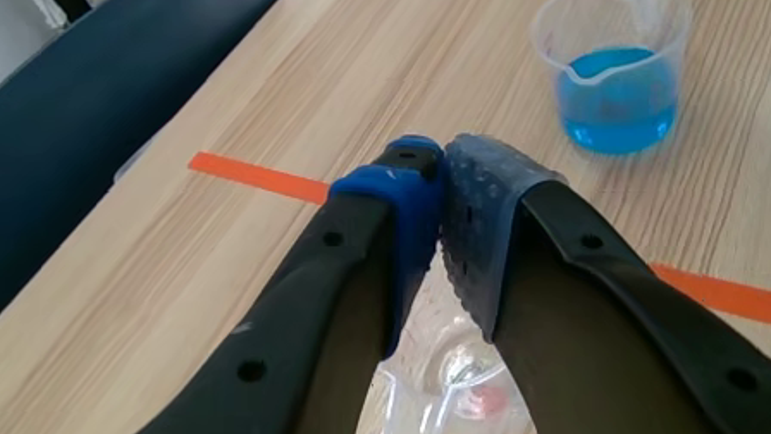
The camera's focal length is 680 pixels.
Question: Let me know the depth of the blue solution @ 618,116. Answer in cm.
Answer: Around 41.0 cm.

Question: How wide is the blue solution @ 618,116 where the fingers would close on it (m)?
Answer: 0.072 m wide.

